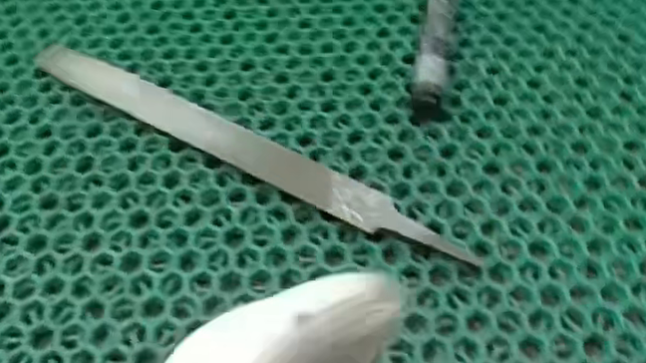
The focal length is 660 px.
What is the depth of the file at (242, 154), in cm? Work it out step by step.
Endpoints: (39, 51), (481, 262)
Physical size ≈ 22.4 cm
Size in pixels = √((481 - 39)² + (262 - 51)²) = 490 px
Depth = focal length · physical size / size in pixels = 660 · 22.4 / 490 = 30.2 cm
